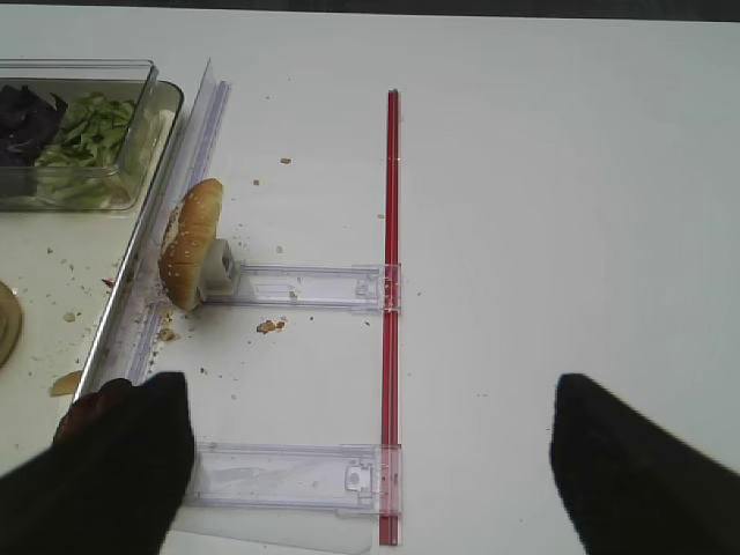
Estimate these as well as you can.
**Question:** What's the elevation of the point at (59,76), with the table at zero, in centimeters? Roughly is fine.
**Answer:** 4 centimeters

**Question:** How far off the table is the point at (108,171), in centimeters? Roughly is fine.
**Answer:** 3 centimeters

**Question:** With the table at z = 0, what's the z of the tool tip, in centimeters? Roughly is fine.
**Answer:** 22 centimeters

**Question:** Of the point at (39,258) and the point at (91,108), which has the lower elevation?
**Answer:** the point at (39,258)

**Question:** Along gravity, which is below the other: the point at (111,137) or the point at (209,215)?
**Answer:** the point at (111,137)

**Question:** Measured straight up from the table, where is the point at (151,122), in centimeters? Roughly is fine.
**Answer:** 2 centimeters

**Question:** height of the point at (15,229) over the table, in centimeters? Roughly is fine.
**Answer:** 0 centimeters

